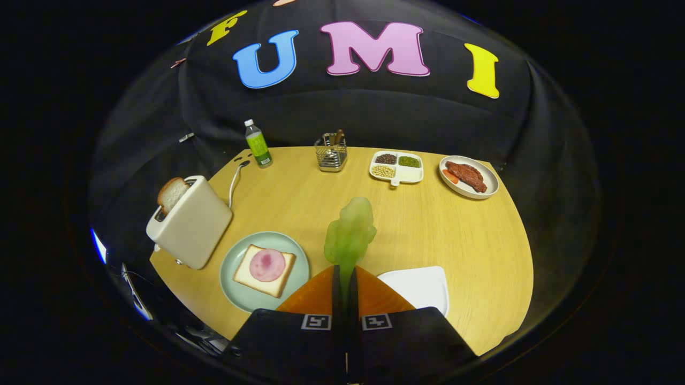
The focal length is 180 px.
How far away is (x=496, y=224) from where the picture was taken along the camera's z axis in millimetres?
322

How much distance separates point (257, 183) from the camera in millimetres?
553

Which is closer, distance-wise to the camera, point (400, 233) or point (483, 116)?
point (400, 233)

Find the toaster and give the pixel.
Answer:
[190, 222]

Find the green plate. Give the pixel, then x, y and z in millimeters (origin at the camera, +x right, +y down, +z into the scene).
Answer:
(235, 262), at (-248, 159, 308)

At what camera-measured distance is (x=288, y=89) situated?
0.54 metres

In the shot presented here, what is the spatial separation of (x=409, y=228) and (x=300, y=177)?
0.37 meters

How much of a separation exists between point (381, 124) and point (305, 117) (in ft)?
1.02

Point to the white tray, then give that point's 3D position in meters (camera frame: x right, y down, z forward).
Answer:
[420, 286], at (0.129, 0.178, 0.257)

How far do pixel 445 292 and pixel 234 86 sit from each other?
1.10 m

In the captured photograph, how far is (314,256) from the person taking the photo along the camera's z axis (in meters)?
0.34

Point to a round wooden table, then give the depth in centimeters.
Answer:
(439,229), 34.7 centimeters

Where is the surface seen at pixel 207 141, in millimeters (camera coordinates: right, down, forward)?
(-827, -392, 737)

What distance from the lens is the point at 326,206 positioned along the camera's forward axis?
0.44m

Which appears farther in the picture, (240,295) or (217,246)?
(217,246)

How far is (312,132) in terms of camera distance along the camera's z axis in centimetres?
68.9

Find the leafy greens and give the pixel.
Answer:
(350, 235)

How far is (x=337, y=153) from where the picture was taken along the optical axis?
50.7cm

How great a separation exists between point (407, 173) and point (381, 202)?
145mm

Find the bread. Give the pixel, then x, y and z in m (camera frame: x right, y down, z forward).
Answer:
(255,282), at (-0.176, 0.181, 0.264)

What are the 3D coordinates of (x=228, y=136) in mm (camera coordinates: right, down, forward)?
(-660, -402, 752)

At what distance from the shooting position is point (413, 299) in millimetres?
241

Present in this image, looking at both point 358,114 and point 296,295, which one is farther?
point 358,114
